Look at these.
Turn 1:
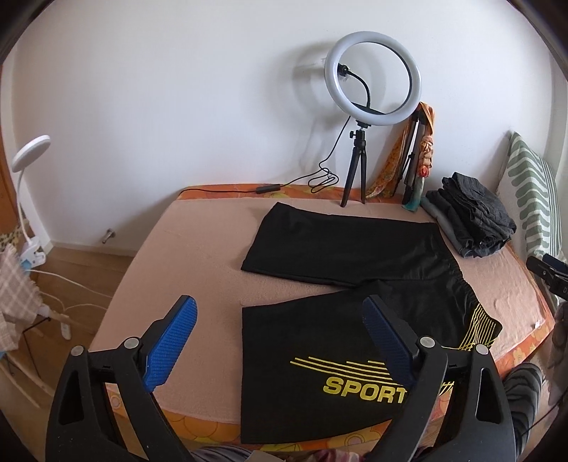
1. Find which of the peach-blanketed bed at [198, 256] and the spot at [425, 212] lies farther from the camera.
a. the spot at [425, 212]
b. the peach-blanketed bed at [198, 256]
a. the spot at [425, 212]
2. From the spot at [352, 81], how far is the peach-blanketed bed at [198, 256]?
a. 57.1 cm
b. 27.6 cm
a. 57.1 cm
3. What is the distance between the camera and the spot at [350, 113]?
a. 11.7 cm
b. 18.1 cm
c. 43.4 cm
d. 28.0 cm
c. 43.4 cm
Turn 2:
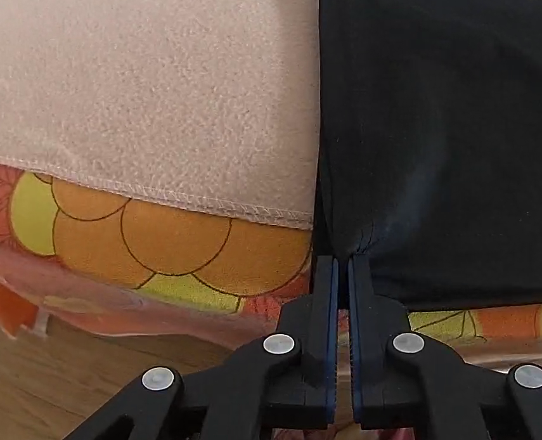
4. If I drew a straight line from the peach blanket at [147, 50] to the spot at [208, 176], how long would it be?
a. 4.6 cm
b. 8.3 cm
b. 8.3 cm
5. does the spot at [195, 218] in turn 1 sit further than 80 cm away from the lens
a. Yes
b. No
b. No
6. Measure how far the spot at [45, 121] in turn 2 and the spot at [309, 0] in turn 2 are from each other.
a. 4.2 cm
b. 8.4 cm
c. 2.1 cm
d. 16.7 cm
d. 16.7 cm
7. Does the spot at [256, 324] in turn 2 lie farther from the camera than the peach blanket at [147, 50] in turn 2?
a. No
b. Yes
a. No
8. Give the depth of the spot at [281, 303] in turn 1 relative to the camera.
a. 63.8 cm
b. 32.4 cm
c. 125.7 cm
b. 32.4 cm
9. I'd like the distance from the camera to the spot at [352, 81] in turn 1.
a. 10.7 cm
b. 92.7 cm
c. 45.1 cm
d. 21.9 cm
c. 45.1 cm
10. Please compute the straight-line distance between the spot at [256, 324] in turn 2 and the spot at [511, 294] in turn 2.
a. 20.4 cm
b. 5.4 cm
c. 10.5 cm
c. 10.5 cm
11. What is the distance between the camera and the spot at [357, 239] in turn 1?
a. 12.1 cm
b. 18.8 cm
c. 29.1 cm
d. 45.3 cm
d. 45.3 cm
